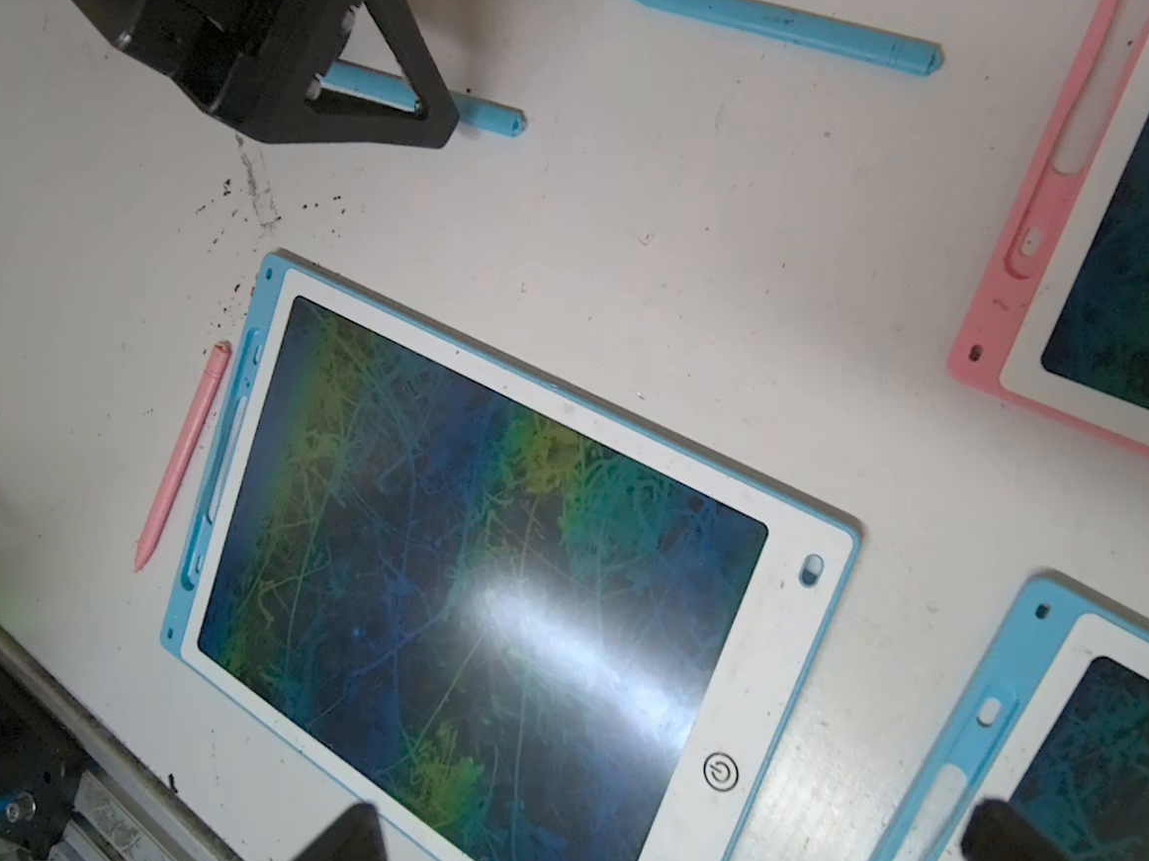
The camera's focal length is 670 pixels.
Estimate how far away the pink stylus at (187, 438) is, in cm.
33.6
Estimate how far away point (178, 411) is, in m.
0.33
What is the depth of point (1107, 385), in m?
0.20
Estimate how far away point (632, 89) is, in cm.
24.8
